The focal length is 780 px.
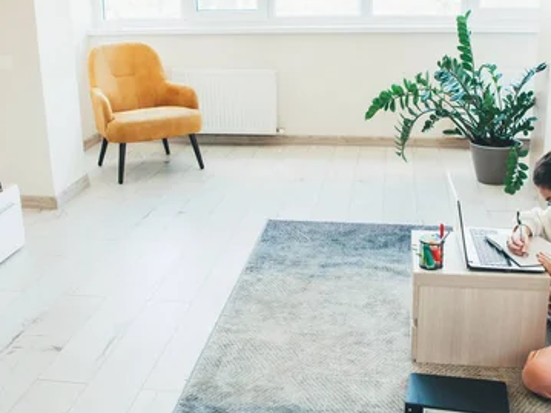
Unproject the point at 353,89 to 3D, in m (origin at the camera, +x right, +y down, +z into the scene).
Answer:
(0.59, -0.87, 5.77)

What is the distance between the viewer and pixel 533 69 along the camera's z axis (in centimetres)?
451

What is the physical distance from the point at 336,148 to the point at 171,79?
136 centimetres

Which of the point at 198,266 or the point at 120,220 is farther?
the point at 120,220

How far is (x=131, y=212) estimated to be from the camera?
14.7 ft

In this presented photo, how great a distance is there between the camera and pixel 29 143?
176 inches

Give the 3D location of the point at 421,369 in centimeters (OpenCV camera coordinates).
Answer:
(51, 57, 271)

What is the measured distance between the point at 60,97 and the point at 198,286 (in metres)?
1.76

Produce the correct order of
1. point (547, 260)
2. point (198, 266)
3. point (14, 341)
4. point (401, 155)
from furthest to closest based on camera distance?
point (401, 155)
point (198, 266)
point (14, 341)
point (547, 260)

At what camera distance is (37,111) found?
442 centimetres

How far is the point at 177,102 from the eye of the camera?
5435 mm

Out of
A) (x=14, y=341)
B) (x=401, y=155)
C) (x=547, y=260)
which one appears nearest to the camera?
(x=547, y=260)

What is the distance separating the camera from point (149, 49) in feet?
18.0

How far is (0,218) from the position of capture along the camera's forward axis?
12.2 feet

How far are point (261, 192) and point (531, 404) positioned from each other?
261cm

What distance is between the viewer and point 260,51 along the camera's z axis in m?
5.81

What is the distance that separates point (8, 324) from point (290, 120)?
3209 mm

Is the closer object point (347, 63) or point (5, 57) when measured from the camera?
point (5, 57)

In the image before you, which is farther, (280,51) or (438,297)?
(280,51)

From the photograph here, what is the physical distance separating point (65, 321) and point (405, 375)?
4.61 ft

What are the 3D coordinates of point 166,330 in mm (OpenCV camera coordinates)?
(-427, 488, 3095)

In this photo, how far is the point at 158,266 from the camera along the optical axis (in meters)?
3.72

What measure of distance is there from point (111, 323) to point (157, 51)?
3.23 m
